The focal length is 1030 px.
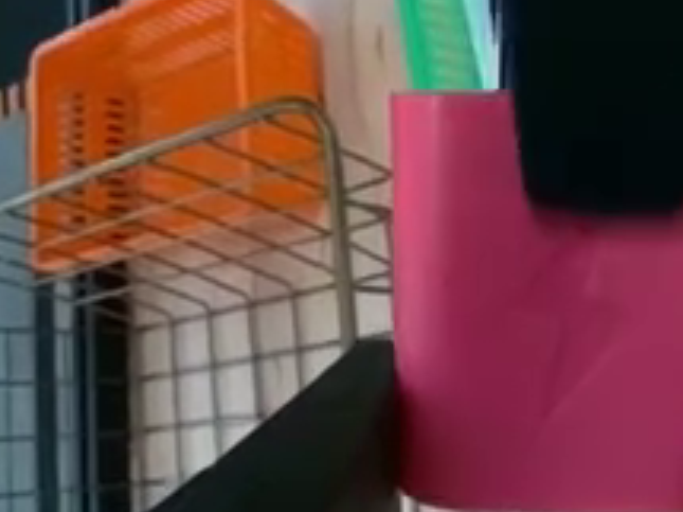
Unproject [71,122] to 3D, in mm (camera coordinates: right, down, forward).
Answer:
(-130, -66, 525)

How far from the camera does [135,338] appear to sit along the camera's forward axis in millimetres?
539

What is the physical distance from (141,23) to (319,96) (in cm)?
9.2

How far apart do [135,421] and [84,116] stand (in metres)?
0.154

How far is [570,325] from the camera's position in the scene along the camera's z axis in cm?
9.0

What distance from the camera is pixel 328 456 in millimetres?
79

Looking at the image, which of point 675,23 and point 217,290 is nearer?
point 675,23

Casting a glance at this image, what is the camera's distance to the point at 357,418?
86mm

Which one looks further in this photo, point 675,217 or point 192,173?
point 192,173

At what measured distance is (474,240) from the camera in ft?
0.296

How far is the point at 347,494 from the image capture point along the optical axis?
7.5 cm

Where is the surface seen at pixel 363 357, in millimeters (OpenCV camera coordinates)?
(3, 10, 103)

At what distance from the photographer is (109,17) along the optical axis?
484 mm

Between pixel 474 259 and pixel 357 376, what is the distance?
16 mm

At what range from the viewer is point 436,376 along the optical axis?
9.3 centimetres

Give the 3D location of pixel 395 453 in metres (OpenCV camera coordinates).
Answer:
(0.005, 0.017, 0.092)

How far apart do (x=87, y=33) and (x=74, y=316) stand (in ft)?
0.468

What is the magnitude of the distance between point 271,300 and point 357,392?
38.1 cm

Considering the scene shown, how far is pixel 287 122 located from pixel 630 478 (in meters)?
0.354

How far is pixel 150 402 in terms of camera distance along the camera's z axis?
1.728 ft
